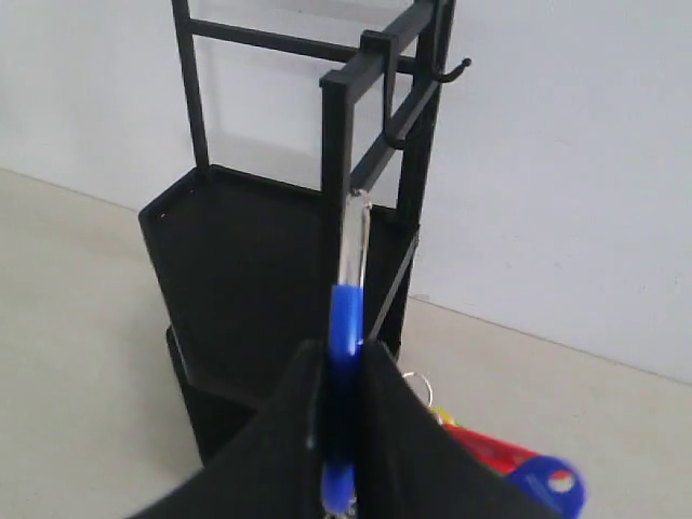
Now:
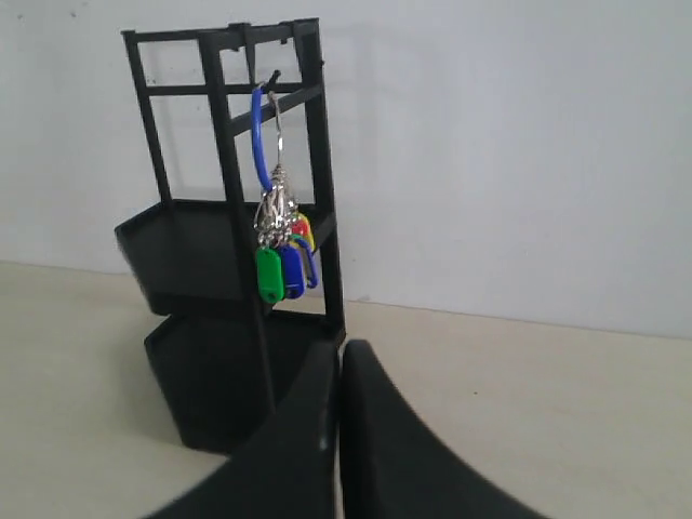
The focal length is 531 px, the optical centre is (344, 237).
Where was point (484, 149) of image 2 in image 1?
[629, 169]
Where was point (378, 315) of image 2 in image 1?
[438, 323]
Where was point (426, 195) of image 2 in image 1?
[531, 205]
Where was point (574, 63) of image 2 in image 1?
out of view
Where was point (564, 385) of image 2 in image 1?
[659, 470]
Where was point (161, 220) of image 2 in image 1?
[197, 198]
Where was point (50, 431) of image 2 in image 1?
[55, 445]
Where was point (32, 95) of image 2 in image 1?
out of view
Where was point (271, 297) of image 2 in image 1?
hidden
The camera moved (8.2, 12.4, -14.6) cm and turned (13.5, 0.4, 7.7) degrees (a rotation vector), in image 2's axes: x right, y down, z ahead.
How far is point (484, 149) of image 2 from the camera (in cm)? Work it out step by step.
Same point in image 1: (629, 169)
Lens distortion: small
With the camera's turn undone = (629, 169) rotated by (-13.5, -0.4, -7.7) degrees = (618, 257)
Disparity in x = 618 − 484 = 134 px
Pixels from centre = 618 − 344 = 274 px
Depth = (focal length × move right − pixels from centre × move ahead) / disparity = (531 × 8.2 − 274 × (-14.6)) / 134 = (4354.2 − (-4000.4)) / 134 = 8354.6 / 134 = 62.3 cm
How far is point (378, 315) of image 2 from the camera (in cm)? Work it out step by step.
Same point in image 1: (438, 323)
Lens distortion: small
With the camera's turn undone = (438, 323) rotated by (-13.5, -0.4, -7.7) degrees = (460, 444)
Disparity in y = 444 − 315 = 129 px
Pixels from centre = 444 − 237 = 207 px
Depth = (focal length × move down − pixels from centre × move ahead) / disparity = (531 × 12.4 − 207 × (-14.6)) / 129 = (6584.4 − (-3022.2)) / 129 = 9606.6 / 129 = 74.5 cm
